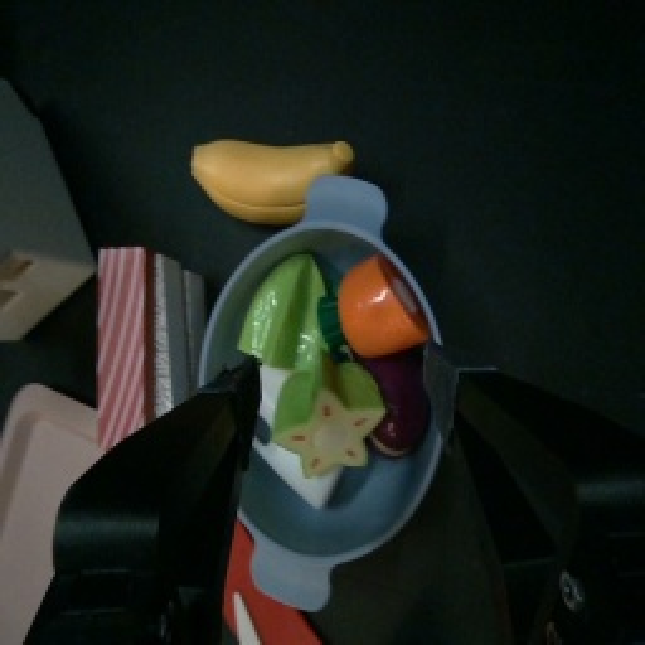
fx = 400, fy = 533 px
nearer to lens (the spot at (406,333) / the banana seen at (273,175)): the spot at (406,333)
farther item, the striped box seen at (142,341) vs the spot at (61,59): the spot at (61,59)
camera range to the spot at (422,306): 169 mm
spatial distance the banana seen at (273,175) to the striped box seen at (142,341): 91 mm
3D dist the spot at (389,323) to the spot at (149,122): 201 mm
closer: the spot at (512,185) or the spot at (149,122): the spot at (512,185)
